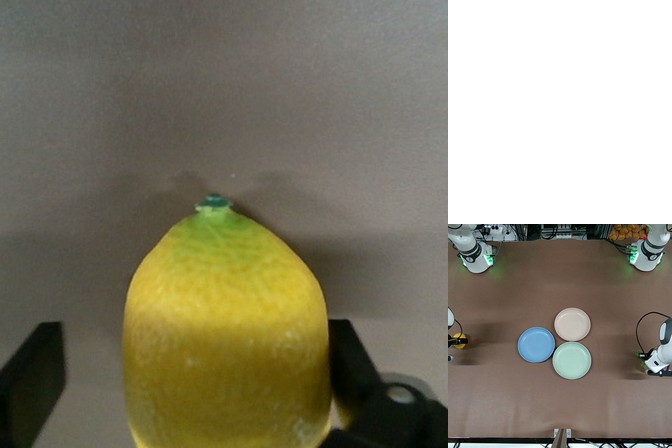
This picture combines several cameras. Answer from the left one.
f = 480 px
lens-to-lemon at x=225, y=334 distance (cm): 11
fingertip-to-lemon at x=225, y=334 lateral offset (cm): right by 1
